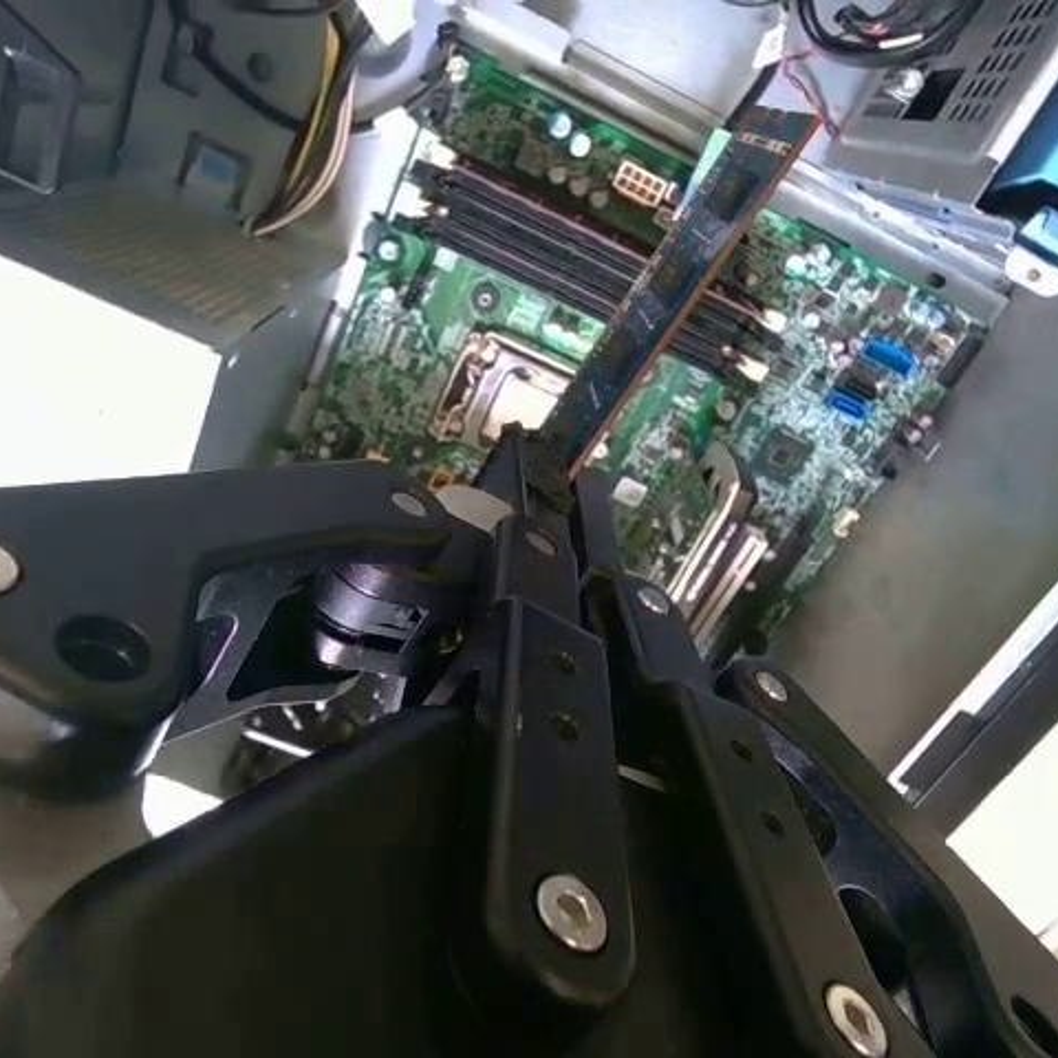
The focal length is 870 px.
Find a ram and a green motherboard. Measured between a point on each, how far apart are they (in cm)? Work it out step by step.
Ram: pixel (682, 278), depth ~ 15.0 cm
Green motherboard: pixel (479, 287), depth ~ 36.0 cm
Difference across the image ~ 7.2 cm
Depth difference = 36.0 - 15.0 = 21.0 cm
Distance = sqrt(difference across the image**2 + depth difference**2) = sqrt(7.2**2 + 21.0**2) = 22.2 cm
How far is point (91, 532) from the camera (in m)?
0.08
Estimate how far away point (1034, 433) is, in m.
0.31
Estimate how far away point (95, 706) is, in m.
0.06
